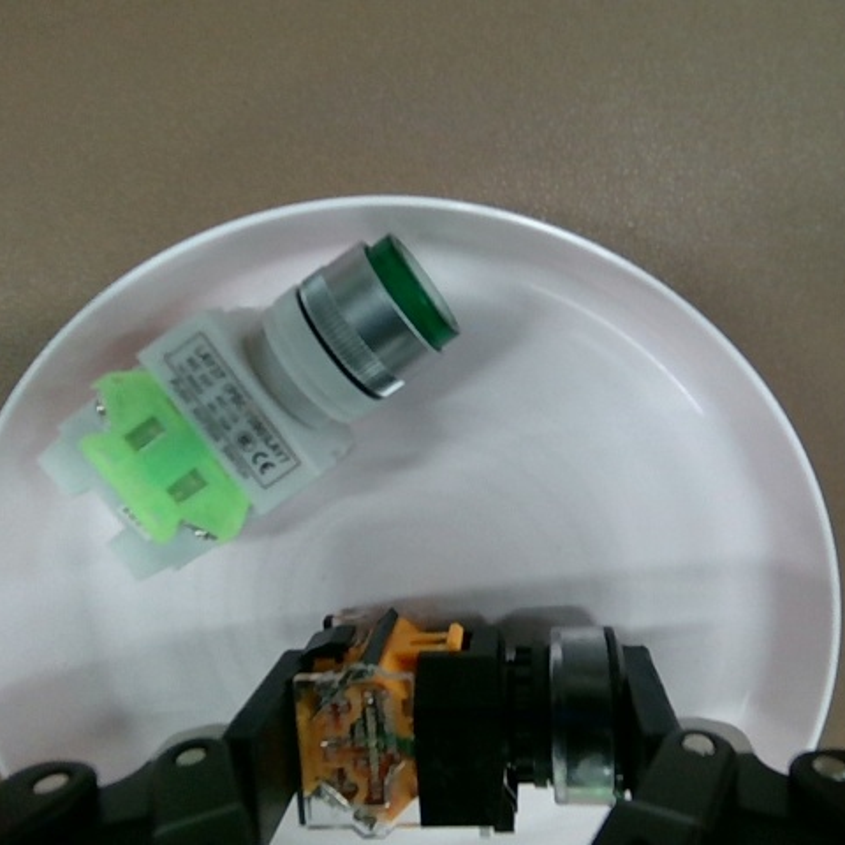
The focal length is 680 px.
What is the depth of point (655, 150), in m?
0.14
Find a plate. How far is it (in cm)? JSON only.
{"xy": [588, 465], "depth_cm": 15.2}
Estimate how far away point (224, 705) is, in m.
0.16
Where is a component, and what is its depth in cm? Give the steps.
Pixel: (194, 440)
Opposite edges: (106, 500), (425, 275)
Apparent size = √((425 - 106)² + (500 - 275)²) = 390 px
Actual size ≈ 7.6 cm
Depth = focal length × actual size / apparent size = 680 × 7.6 / 390 = 13.3 cm
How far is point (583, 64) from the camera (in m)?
0.14
